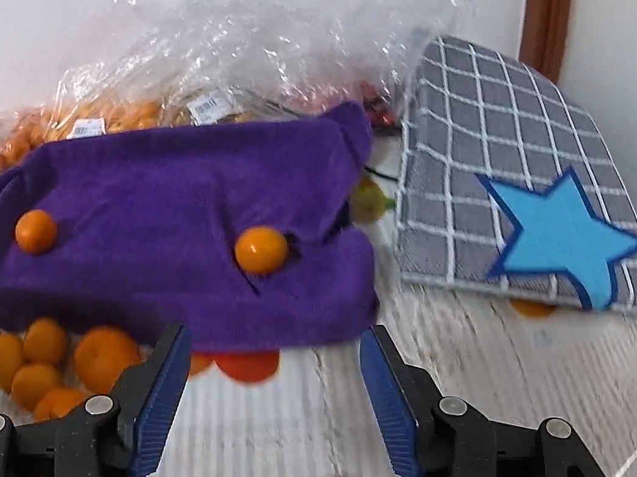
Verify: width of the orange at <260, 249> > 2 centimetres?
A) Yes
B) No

A)

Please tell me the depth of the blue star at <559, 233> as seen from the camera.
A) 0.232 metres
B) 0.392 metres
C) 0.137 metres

A)

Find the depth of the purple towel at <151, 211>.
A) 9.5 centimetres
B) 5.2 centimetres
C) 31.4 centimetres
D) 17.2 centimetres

C)

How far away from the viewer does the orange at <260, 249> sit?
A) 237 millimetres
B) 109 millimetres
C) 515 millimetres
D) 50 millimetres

A)

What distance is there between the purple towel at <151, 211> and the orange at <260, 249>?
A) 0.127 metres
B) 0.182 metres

A)

